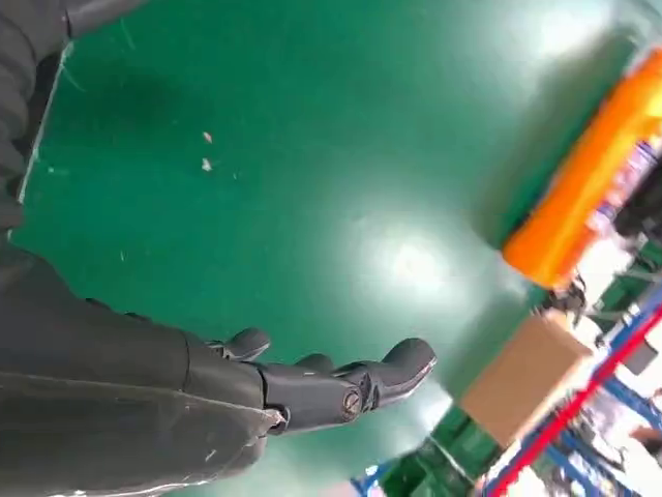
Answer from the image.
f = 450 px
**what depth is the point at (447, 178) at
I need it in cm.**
around 38cm

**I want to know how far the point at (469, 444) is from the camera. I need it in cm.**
around 245cm

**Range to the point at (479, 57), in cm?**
around 31cm

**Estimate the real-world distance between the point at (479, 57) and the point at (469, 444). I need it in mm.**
around 2542mm

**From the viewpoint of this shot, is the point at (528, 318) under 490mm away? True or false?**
false

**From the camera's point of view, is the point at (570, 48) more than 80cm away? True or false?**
false

